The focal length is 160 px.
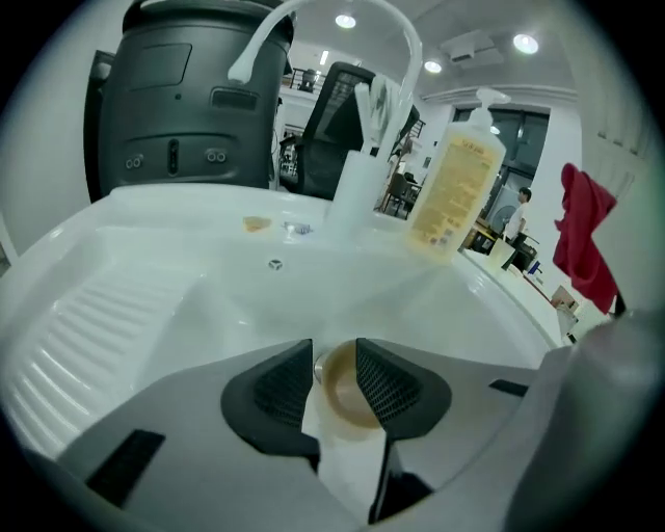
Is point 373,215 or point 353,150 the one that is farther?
point 353,150

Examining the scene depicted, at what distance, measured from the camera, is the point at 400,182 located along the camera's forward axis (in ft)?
8.540

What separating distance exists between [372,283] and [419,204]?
5.89 inches

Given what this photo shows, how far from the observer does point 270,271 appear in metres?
0.171

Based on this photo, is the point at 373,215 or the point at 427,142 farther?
the point at 427,142

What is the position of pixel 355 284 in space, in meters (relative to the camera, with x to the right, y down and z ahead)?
(0.032, 0.026, 0.210)

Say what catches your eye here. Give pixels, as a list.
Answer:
- bowl (349, 403)

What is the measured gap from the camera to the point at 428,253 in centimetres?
24.0

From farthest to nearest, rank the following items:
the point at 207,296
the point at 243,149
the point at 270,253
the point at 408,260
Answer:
the point at 243,149, the point at 408,260, the point at 270,253, the point at 207,296

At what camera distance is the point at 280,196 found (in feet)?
0.783

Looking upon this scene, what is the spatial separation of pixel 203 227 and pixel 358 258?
20.7cm

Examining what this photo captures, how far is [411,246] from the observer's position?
25.3cm

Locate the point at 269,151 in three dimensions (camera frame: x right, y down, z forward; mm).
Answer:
(-206, -379, 435)

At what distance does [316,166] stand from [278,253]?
0.649 m

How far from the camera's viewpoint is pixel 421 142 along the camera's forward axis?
4008mm

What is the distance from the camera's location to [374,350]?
0.077 m

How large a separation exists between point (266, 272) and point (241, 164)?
1.335ft

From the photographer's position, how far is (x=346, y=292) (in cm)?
20.6
